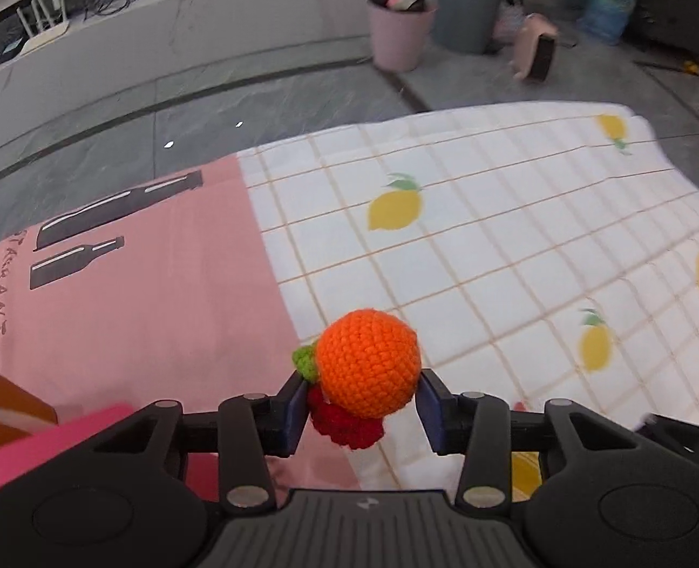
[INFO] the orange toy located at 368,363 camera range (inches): 4.7
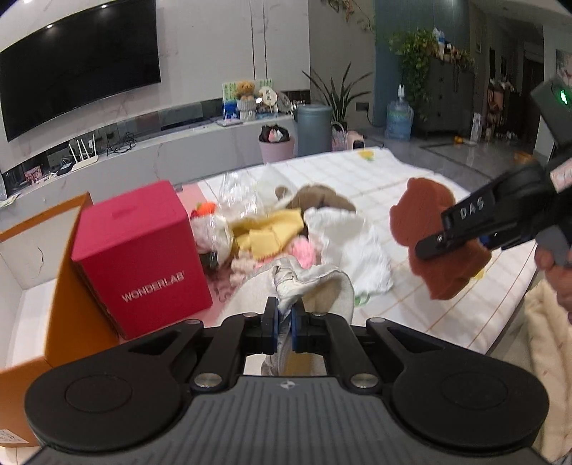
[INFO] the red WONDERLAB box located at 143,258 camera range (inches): 8.4
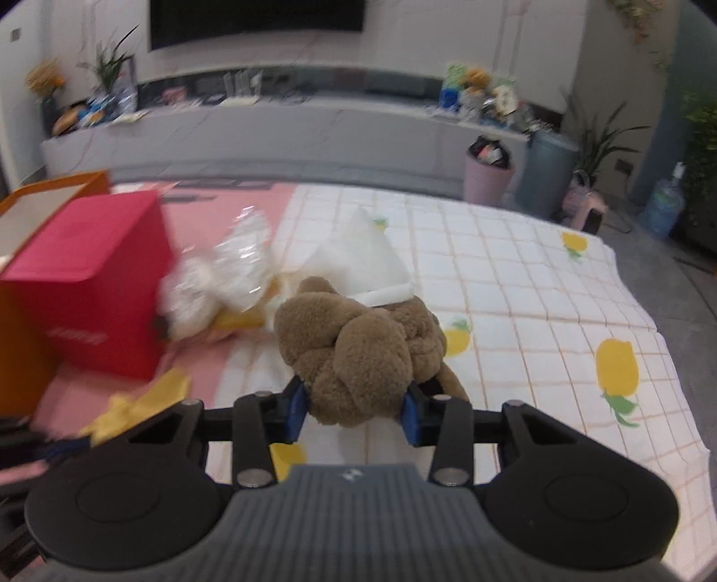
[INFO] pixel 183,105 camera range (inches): 56.3
